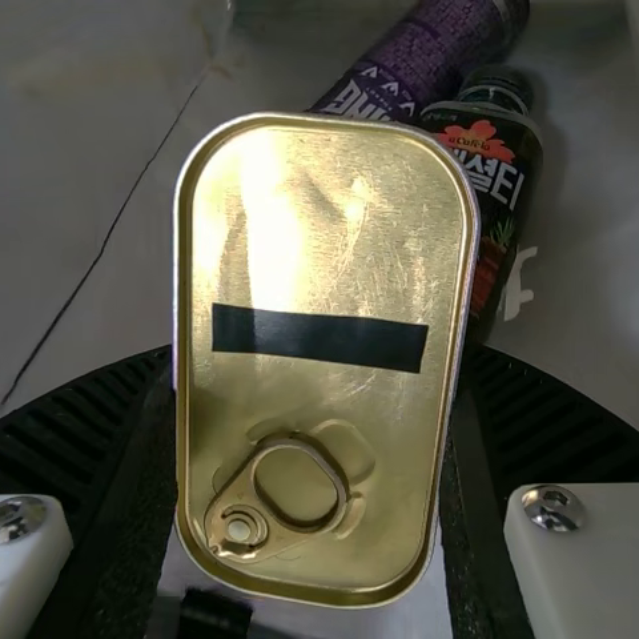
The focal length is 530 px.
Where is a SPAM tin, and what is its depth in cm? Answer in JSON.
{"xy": [324, 253], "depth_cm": 9.6}
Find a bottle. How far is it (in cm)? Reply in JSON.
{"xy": [494, 167], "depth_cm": 22.5}
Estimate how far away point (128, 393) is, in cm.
9.7
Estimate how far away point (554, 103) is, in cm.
31.2
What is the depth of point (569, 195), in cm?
28.8
